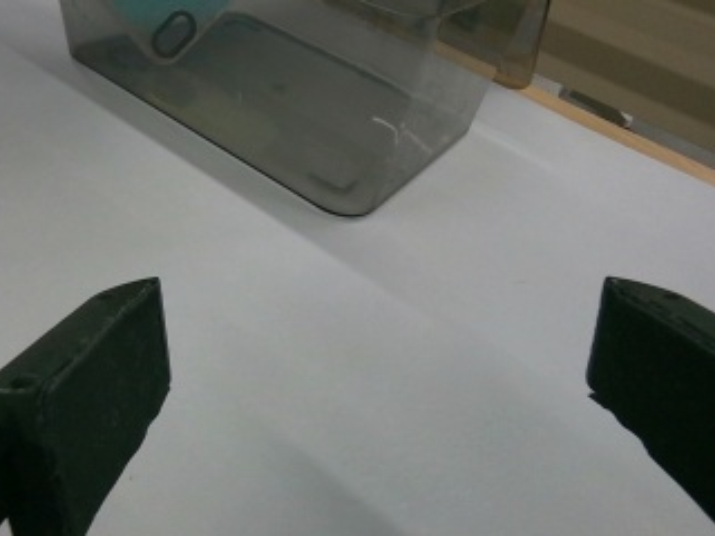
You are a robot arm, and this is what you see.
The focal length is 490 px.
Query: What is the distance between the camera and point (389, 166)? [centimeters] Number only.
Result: 22.8
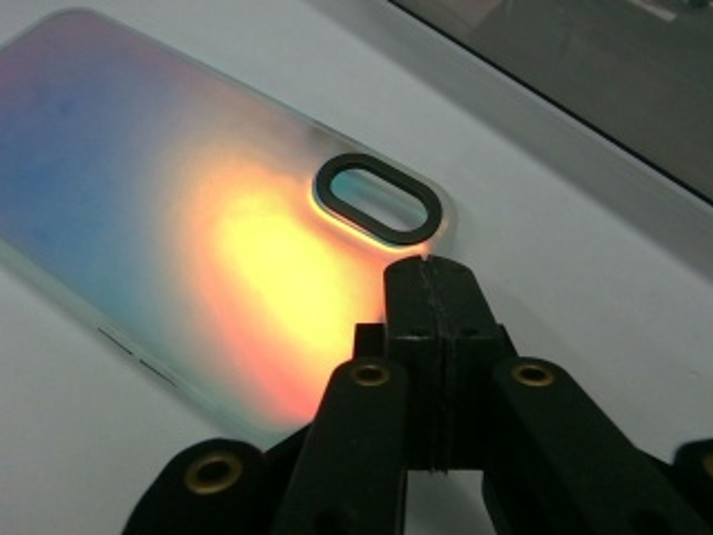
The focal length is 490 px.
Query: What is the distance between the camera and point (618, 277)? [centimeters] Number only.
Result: 11.8
